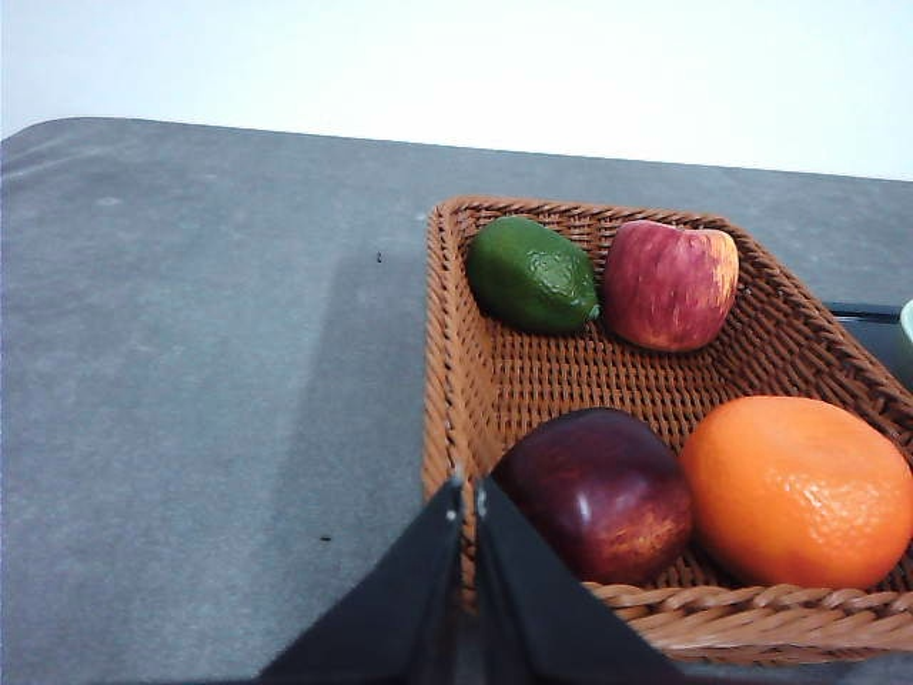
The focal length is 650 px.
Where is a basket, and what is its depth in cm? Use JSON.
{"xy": [495, 378], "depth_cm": 33.5}
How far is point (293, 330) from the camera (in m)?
0.377
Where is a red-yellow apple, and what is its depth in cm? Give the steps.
Position in the image: (671, 277)
Edge pixels: (604, 278), (734, 296)
Apparent span = √((734 − 604)² + (296 − 278)²) = 131 px
Physical span ≈ 6.8 cm
Distance from the camera = focal length × physical span ÷ apparent span = 650 × 6.8 ÷ 131 = 33.7 cm
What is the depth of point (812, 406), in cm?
24.2
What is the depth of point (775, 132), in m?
0.719
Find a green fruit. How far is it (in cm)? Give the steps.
Position in the image: (531, 277)
Edge pixels: (471, 245), (598, 314)
Apparent span = √((598 − 471)² + (314 − 245)²) = 145 px
Physical span ≈ 8.2 cm
Distance from the camera = focal length × physical span ÷ apparent span = 650 × 8.2 ÷ 145 = 36.8 cm
